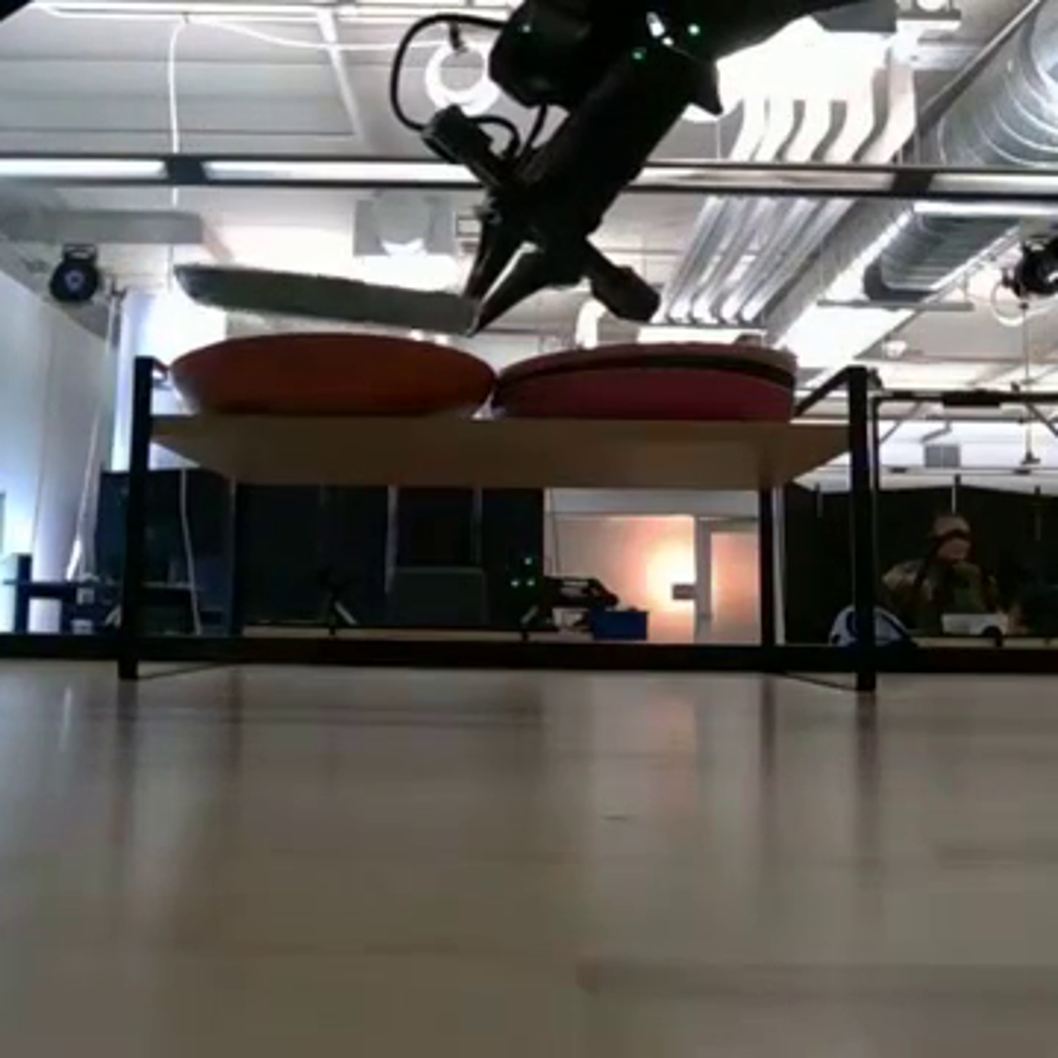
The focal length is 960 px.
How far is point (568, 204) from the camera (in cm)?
59.0
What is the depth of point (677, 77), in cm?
58.7
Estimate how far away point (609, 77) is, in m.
0.59
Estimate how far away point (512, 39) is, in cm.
63.1
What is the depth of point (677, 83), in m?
0.59
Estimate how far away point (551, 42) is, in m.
0.61
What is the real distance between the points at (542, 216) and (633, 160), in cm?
6.5
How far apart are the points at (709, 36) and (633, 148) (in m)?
0.08
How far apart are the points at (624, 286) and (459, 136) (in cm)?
13.6
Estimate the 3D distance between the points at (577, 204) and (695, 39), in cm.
12.7
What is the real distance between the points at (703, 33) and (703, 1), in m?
0.03
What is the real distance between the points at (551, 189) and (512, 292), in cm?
6.5
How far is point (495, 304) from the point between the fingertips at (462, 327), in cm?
2.8
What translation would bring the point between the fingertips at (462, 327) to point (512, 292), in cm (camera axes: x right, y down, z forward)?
3.2, -1.9, -1.7
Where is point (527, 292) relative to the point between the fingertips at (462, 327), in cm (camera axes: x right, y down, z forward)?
4.2, -1.9, -1.7
